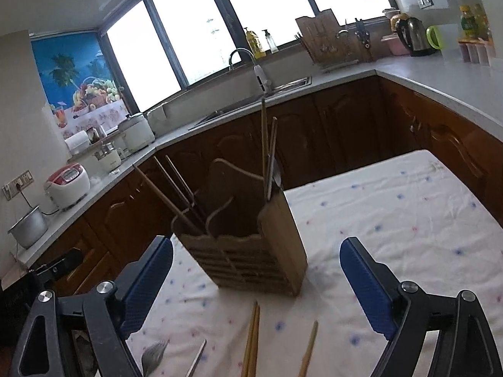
**Any idea how wide the slatted wooden utensil holder near (250,245) is? Use cm.**
16.5

**I'd like the distance from the camera to the slatted wooden utensil holder near (250,245). Use cm.**
23.3

